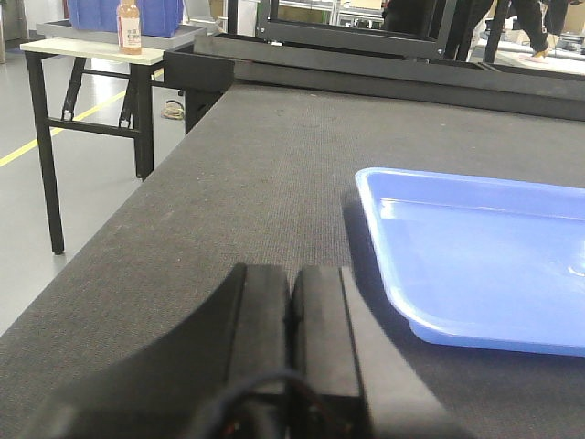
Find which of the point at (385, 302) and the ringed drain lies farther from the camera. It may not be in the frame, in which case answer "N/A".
N/A
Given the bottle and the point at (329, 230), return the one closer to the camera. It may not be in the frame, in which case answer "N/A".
point at (329, 230)
